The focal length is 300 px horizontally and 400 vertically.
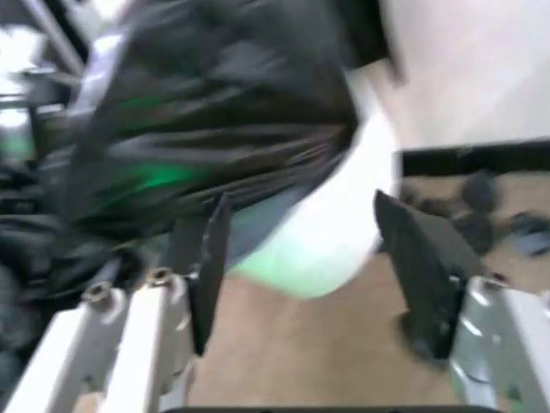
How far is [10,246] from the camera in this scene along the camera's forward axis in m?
0.785

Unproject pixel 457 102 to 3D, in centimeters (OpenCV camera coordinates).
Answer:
(30.7, -13.1, 49.8)

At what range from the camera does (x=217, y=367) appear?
56.8 centimetres

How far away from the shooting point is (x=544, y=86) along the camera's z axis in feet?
1.415

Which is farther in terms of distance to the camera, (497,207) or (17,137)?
(497,207)

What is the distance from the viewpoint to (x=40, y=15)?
3.301ft

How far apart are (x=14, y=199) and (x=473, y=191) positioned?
44.80 inches

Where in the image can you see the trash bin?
(334,235)

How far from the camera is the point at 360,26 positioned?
47.4cm

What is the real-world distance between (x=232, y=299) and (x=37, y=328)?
0.587 metres

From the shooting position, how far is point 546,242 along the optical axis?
0.426m

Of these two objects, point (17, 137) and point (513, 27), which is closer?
point (17, 137)

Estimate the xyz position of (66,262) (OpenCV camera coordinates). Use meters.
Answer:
(-0.589, 0.118, 0.820)

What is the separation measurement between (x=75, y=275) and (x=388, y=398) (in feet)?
2.734

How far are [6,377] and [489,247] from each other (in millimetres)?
1152

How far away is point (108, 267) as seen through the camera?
0.833m

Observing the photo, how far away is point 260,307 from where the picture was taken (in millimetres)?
611

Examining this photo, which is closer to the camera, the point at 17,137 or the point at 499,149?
the point at 17,137
